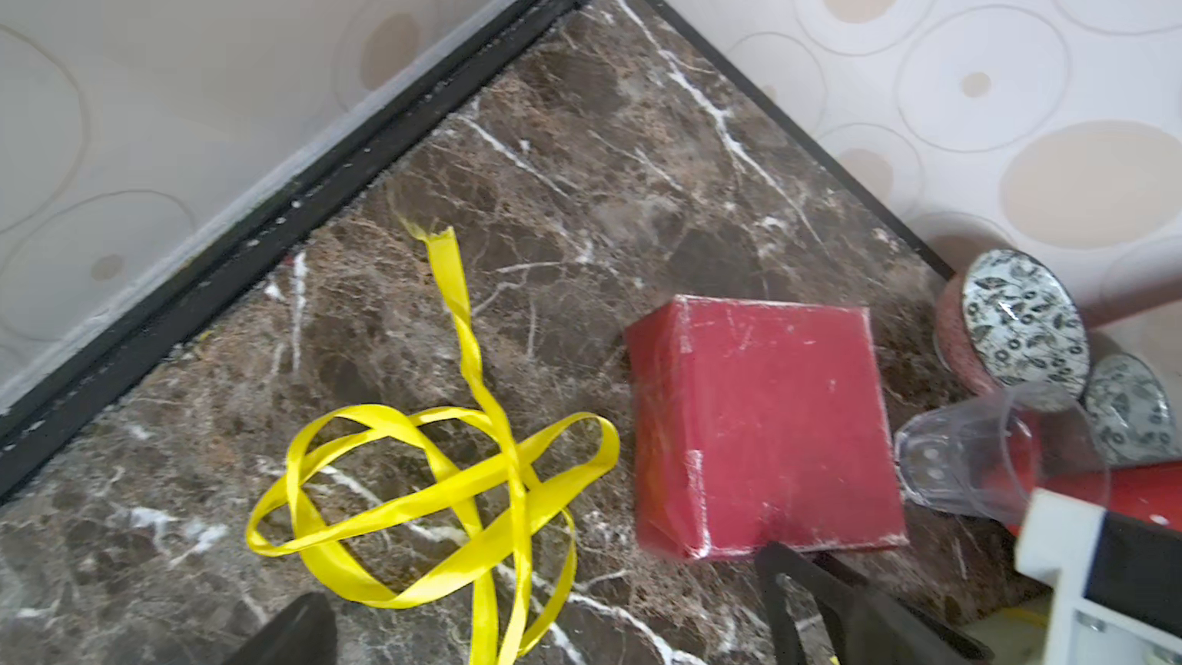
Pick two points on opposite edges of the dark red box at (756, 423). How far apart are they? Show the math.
True span: about 14.5 cm
Edge pixels: (636, 431), (885, 415)
Span in the image = sqrt((885 - 636)^2 + (431 - 415)^2) = 250 px
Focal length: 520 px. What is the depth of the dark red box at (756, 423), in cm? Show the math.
Depth = focal length * true span / span in the image = 520 * 14.5 / 250 = 30.2 cm
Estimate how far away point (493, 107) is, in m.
0.376
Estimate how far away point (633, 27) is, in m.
0.433
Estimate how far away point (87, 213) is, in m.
0.266
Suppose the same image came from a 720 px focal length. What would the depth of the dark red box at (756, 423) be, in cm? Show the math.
Depth = focal length * true span / span in the image = 720 * 14.5 / 250 = 41.8 cm
